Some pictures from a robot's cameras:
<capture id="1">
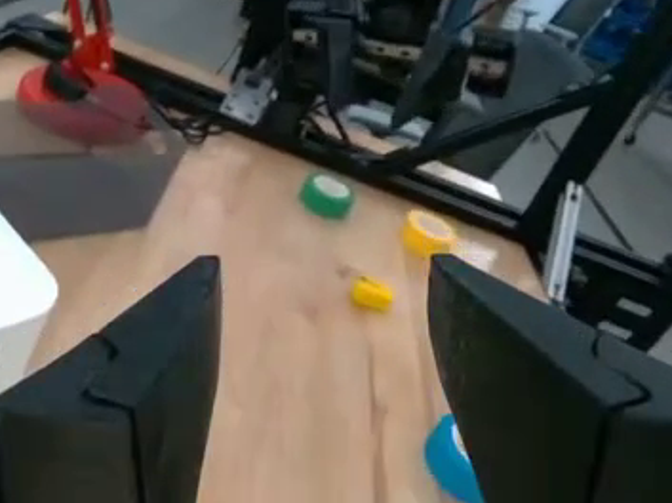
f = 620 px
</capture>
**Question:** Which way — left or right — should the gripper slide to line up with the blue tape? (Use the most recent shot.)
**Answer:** right

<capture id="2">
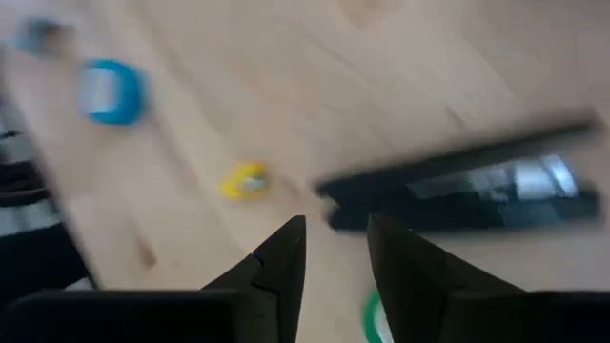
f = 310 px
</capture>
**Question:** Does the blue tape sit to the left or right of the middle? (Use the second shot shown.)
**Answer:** left

